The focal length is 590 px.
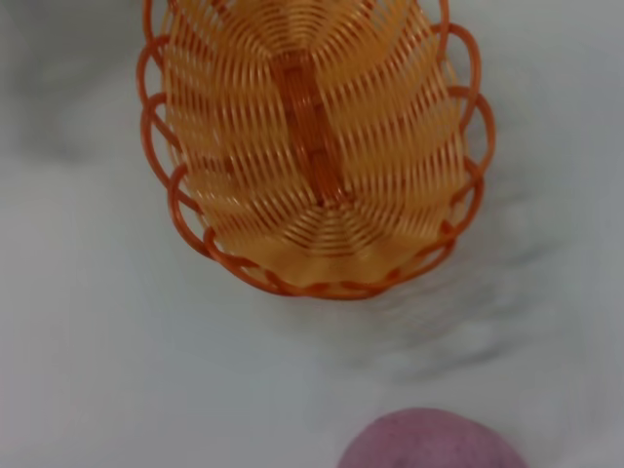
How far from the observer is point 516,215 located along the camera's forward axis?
24.3 centimetres

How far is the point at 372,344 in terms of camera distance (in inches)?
8.90

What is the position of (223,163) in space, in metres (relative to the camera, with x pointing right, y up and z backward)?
(-0.038, 0.029, -0.238)

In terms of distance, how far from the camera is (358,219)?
23.5 cm

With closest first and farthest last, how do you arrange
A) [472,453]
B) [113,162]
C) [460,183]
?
[472,453] < [460,183] < [113,162]

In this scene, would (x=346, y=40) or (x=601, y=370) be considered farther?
(x=346, y=40)

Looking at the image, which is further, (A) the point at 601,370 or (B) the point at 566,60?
(B) the point at 566,60

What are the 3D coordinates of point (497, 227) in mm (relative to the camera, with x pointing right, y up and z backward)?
(73, 3, -241)

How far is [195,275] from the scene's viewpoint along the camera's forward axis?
23.9cm

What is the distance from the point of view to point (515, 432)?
21.3 centimetres

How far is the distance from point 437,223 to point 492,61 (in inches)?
3.99

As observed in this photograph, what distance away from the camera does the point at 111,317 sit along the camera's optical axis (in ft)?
0.766

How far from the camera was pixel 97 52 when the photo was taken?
28.0 cm

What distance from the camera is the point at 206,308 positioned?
0.233 m

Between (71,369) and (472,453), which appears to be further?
(71,369)

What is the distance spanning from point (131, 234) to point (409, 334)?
12.0 cm

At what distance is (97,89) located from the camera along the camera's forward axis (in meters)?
0.272

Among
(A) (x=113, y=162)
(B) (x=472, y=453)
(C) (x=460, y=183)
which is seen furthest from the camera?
(A) (x=113, y=162)

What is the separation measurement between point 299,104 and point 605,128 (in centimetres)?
13.2

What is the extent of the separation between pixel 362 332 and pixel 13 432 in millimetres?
134

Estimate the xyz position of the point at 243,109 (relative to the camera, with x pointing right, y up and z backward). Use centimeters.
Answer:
(-3.2, 5.3, -25.0)

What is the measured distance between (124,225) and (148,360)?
0.190ft

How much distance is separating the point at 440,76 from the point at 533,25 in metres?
0.076
